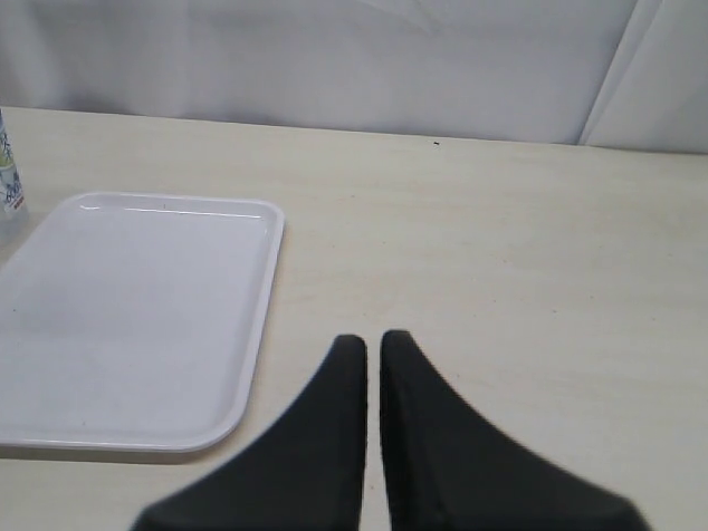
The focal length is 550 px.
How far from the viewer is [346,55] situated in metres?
0.63

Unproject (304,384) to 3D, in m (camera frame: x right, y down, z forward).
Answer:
(-0.032, 0.075, 0.353)

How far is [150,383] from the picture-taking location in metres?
0.35

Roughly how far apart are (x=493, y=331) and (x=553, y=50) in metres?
0.36

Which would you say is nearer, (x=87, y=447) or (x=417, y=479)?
(x=417, y=479)

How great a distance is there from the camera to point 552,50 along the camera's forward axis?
60.0 cm

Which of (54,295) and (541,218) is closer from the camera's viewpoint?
(54,295)

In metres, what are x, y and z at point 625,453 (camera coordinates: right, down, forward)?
(0.157, 0.109, 0.326)

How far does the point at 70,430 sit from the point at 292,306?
161 mm

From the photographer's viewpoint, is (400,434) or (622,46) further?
(622,46)

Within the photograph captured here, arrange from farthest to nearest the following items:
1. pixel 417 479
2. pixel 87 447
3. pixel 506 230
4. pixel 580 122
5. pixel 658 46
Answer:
pixel 580 122, pixel 658 46, pixel 506 230, pixel 87 447, pixel 417 479

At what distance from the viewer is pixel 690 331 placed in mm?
413

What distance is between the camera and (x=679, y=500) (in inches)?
11.97

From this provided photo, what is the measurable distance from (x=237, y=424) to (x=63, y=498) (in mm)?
92

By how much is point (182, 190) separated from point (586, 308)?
15.13 inches

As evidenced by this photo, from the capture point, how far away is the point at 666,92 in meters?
0.61

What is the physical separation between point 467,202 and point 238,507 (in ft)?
1.71

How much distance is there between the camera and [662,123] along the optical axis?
63.8 centimetres

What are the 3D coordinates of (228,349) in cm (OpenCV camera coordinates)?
(-8.5, 5.7, 37.5)

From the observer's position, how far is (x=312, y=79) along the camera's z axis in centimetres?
64.9

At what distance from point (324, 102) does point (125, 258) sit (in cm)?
32.7

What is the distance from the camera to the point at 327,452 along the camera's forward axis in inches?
2.76

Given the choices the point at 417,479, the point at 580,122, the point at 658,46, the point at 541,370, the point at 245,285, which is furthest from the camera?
the point at 580,122
